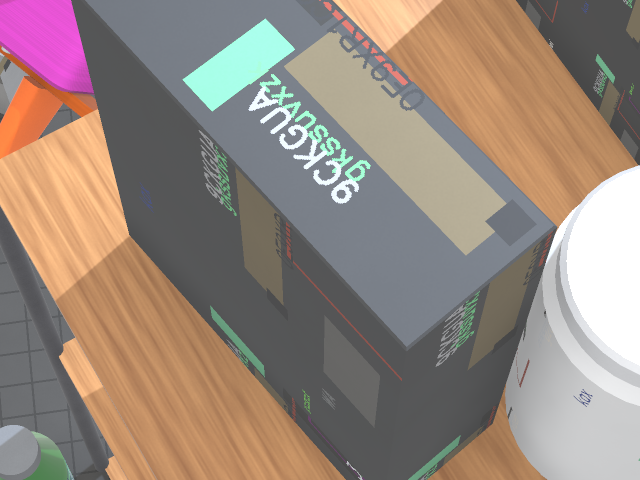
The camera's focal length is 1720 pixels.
Which is nearer to the camera, would you say: the point at (5, 436) or the point at (130, 328)? -> the point at (130, 328)
Which is farther out, the point at (353, 126) or the point at (473, 51)? -> the point at (473, 51)
From the camera, how far is the point at (339, 164)? -> 0.503 meters
If I'm looking through this camera, how far away is the point at (552, 314)? -> 0.559 meters
how far between the point at (353, 126) and the point at (130, 328) -> 0.213 meters
The point at (19, 132) — depth? -> 0.791 meters
Any idea how far the point at (552, 314) is from the point at (5, 436)? -> 0.515 meters
